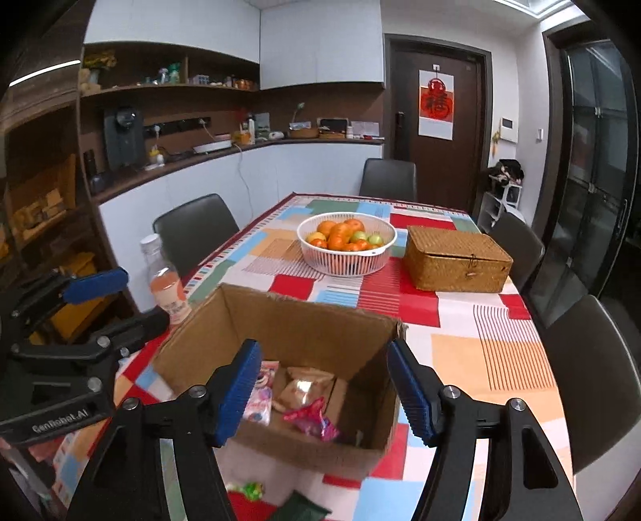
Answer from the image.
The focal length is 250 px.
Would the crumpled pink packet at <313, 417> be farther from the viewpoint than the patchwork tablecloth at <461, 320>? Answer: no
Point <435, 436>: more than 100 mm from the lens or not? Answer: no
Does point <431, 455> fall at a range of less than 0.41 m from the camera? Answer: yes
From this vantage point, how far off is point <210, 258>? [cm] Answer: 65.6
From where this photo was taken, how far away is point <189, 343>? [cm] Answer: 24.9
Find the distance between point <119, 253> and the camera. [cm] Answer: 75.4
